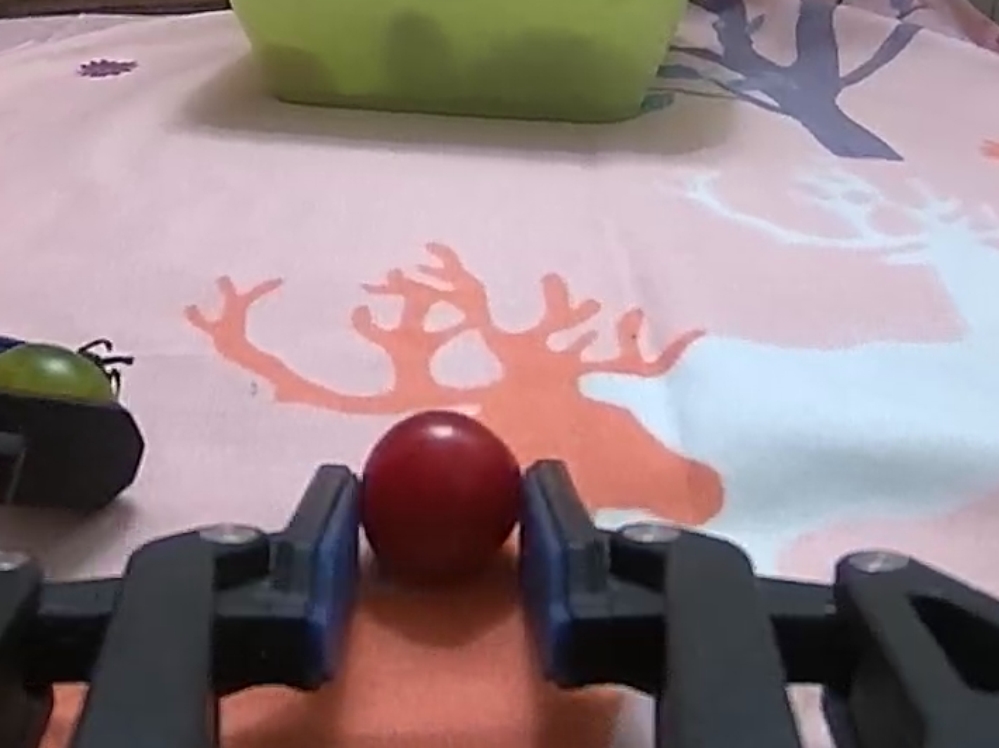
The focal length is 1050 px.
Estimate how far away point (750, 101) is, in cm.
35.5
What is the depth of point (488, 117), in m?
0.342
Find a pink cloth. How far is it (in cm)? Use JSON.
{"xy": [179, 214], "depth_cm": 27.2}
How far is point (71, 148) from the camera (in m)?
0.322
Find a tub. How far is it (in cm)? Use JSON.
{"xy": [460, 31], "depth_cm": 32.4}
